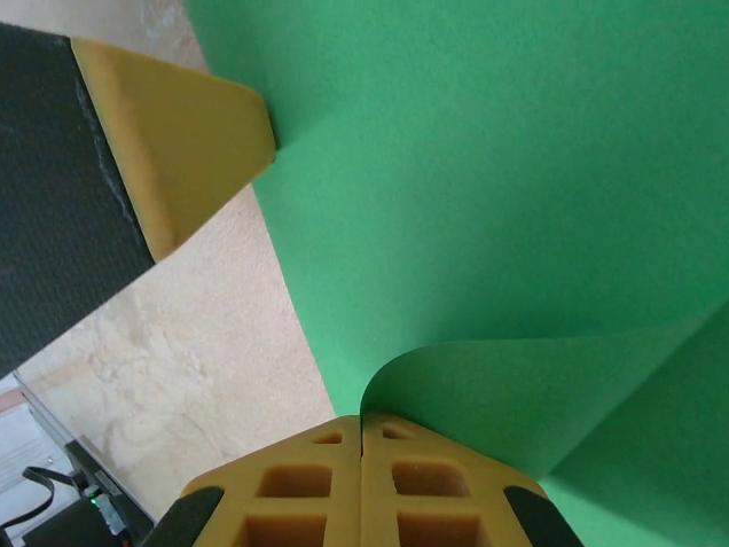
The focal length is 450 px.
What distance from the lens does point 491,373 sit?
7.7 cm

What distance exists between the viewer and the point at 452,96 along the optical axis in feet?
0.240

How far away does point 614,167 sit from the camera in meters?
0.062

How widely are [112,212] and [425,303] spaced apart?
0.193 ft

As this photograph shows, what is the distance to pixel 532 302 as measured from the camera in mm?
77

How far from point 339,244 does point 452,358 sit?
37 millimetres

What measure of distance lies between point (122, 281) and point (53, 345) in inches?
14.03

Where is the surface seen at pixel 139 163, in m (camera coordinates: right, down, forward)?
(-0.036, -0.017, 0.071)

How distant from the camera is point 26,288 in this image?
0.227 ft

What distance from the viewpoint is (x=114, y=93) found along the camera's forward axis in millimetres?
67

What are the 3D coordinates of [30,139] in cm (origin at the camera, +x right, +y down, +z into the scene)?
(-4.8, -1.9, 6.4)

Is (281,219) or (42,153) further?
(281,219)

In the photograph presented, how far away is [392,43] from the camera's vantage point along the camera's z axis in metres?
0.076

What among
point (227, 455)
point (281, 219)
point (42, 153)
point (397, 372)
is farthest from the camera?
point (227, 455)

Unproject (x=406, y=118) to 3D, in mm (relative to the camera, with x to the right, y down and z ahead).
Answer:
(7, -27, 80)

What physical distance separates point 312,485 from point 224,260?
8.2 centimetres

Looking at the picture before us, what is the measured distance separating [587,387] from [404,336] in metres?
0.038

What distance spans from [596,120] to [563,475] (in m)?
0.064

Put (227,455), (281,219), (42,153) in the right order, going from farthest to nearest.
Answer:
(227,455)
(281,219)
(42,153)

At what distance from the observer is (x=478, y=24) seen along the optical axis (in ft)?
0.218

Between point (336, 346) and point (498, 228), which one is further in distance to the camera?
point (336, 346)

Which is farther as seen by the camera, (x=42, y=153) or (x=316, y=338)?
(x=316, y=338)

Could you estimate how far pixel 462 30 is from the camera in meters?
0.068
